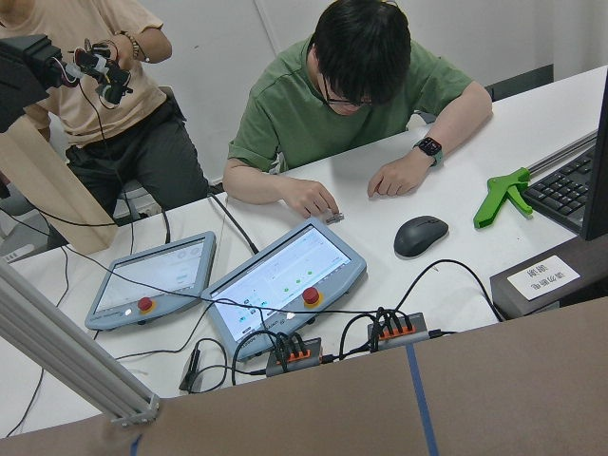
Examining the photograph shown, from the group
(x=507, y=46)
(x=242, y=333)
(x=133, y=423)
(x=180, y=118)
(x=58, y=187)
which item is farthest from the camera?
(x=507, y=46)

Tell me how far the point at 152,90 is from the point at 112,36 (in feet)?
0.713

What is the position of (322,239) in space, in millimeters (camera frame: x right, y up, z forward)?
(35, -27, 897)

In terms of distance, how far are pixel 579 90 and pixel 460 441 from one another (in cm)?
89.4

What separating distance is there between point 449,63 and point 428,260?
54.3 cm

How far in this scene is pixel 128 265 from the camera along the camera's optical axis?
108.7 cm

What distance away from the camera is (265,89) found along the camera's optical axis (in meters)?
1.078

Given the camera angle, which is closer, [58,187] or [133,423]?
[133,423]

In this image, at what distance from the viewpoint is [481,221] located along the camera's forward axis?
803 millimetres

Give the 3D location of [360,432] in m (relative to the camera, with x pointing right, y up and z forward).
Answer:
(0.065, -0.242, 0.515)

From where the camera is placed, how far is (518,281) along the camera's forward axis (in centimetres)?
62.6

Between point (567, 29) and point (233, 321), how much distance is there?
1944 millimetres

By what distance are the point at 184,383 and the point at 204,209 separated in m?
0.554

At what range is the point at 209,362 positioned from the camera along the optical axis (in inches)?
31.54

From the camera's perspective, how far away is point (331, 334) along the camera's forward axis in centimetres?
75.2

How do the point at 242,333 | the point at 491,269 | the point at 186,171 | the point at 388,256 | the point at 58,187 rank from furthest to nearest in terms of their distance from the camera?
1. the point at 186,171
2. the point at 58,187
3. the point at 388,256
4. the point at 242,333
5. the point at 491,269

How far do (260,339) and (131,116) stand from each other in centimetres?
104.2

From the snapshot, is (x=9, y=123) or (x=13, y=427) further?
(x=9, y=123)

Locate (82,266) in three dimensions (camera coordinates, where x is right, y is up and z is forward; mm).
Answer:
(-620, -111, 1221)

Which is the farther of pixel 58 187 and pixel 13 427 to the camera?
pixel 58 187

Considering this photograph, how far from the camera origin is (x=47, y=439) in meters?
0.670

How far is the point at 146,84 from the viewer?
4.980ft

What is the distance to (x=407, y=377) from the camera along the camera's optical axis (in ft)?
1.781
